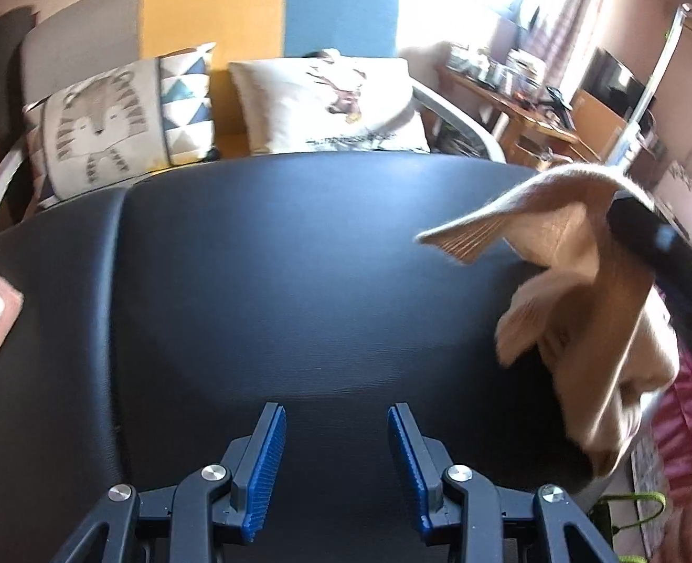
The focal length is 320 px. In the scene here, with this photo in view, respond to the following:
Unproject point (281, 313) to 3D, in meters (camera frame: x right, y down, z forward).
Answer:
(-0.055, 0.027, 0.269)

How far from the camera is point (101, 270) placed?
0.262 meters

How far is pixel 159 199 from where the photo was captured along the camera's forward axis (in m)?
0.337

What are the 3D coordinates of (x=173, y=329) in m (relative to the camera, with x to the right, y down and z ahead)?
(-0.145, 0.037, 0.240)

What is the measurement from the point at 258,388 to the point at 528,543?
206 mm

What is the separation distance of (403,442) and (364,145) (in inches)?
33.92

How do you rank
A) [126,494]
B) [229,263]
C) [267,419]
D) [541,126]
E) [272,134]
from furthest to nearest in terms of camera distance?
[541,126] → [272,134] → [229,263] → [267,419] → [126,494]

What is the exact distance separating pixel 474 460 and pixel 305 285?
0.685 feet

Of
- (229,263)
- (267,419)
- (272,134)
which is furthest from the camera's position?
(272,134)

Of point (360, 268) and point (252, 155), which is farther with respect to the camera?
point (252, 155)

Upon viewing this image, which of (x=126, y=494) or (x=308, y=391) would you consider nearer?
(x=126, y=494)

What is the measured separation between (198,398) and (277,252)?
16.1 centimetres

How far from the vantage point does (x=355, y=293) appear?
0.297 meters

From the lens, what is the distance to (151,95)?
558 millimetres

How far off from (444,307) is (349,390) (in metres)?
0.128

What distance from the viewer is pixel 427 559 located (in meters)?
0.159

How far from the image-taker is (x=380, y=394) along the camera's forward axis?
235mm

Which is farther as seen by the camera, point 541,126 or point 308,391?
point 541,126

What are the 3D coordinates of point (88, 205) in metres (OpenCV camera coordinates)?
(-0.337, -0.113, 0.317)

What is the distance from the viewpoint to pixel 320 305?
0.281m

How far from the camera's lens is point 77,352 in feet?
0.674

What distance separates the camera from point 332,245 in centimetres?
33.2

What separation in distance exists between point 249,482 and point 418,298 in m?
0.257
